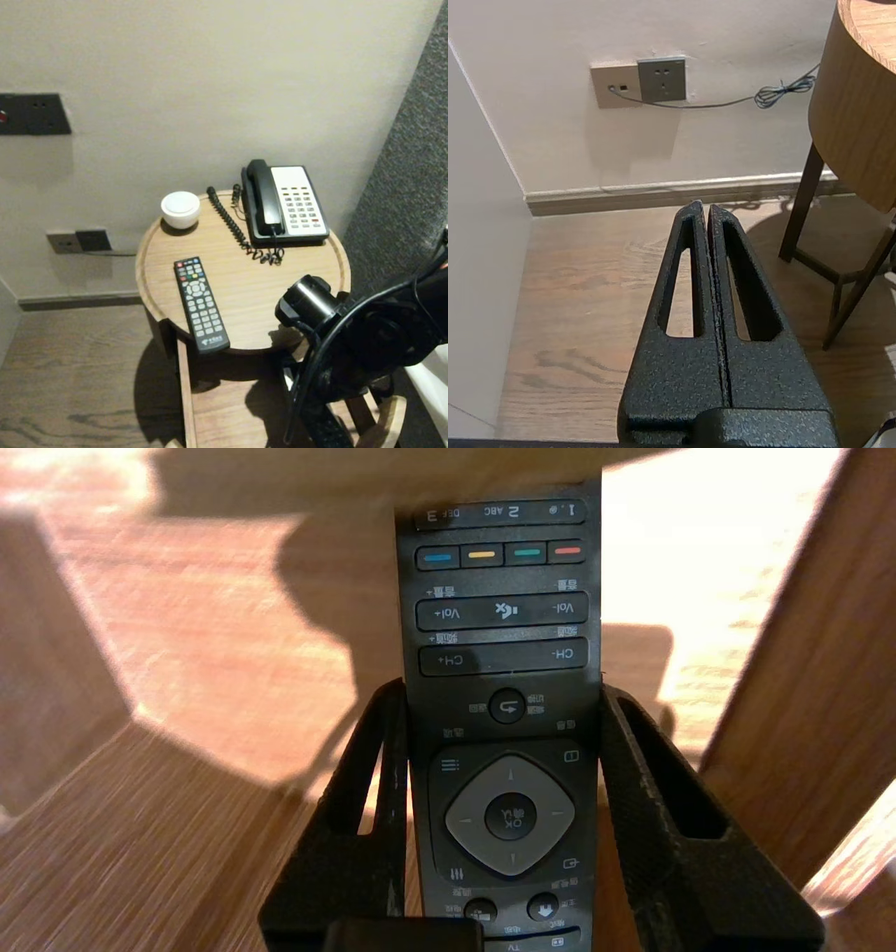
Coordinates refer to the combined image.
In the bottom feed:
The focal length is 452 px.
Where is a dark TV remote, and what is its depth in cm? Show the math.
Location: (504, 624)
Endpoints: (410, 717), (597, 715)
Size in pixels = √((597 - 410)² + (717 - 715)²) = 187 px
Actual size ≈ 4.4 cm
Distance = focal length · actual size / size in pixels = 452 · 4.4 / 187 = 10.6 cm
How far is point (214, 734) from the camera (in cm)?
20.6
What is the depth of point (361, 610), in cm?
15.8
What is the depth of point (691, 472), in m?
0.120
